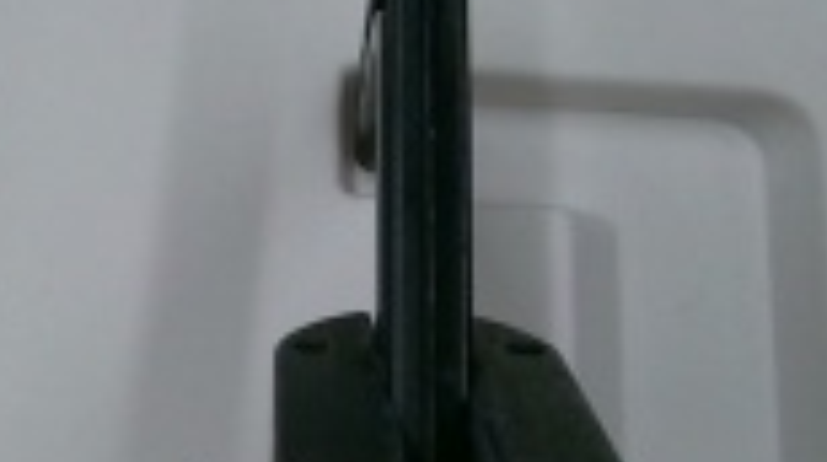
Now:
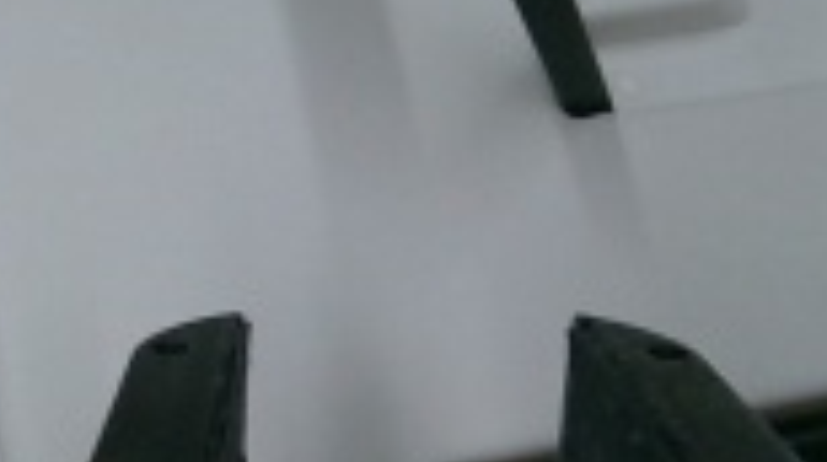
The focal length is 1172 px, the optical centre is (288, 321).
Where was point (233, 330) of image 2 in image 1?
on the gripper
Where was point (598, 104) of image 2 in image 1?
moved
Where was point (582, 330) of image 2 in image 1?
on the gripper
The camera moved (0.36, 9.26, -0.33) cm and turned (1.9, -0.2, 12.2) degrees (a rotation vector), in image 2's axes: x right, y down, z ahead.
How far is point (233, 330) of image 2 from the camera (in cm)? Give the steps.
In image 1: it moves with the camera, so can't triangulate
Depth ≈ 10.6 cm
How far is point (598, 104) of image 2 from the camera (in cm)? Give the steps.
In image 1: it moved, so can't triangulate
Depth ≈ 16.0 cm
